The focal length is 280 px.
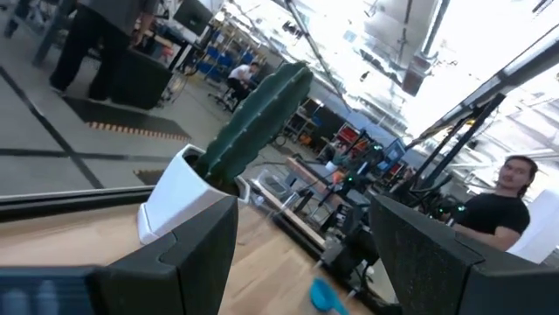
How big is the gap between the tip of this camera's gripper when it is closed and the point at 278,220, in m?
0.71

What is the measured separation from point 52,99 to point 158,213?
274.7 centimetres

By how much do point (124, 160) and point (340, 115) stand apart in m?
3.73

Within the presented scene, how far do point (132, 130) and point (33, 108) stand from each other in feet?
2.70

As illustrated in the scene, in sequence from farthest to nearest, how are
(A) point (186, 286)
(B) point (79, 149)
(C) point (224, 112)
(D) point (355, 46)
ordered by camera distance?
(C) point (224, 112), (D) point (355, 46), (B) point (79, 149), (A) point (186, 286)

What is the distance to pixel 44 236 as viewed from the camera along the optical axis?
33.2cm

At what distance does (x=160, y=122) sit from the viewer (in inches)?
140.78

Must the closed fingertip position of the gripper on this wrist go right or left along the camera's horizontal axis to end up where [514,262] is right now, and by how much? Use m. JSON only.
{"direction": "right", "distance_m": 0.039}

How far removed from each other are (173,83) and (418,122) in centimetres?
415.6

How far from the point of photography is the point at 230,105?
219.77 inches

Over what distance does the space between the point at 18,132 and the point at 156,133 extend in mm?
1413

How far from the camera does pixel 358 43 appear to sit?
4950mm

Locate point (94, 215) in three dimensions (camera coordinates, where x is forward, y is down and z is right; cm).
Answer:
(40.8, 8.1, -27.1)

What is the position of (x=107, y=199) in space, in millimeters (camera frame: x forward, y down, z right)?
(432, 60, -267)

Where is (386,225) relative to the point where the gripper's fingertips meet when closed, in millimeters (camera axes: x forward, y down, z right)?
(-18, 2, 24)

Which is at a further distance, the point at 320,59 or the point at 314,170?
the point at 320,59

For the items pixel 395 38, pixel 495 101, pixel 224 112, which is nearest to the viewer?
pixel 495 101

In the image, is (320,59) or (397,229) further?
(320,59)

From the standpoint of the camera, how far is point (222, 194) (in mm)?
400

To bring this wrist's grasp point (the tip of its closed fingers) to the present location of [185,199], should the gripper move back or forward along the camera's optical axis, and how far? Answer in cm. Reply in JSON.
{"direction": "forward", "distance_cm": 28.9}

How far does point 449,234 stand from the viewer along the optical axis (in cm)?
7.2

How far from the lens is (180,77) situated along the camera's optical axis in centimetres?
491.2

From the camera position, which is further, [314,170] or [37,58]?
[37,58]

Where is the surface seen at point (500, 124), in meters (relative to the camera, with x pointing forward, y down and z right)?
(4.201, -0.527, 3.295)

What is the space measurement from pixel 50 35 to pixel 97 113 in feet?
2.71

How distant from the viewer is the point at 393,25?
4146mm

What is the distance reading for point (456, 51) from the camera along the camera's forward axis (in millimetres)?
3704
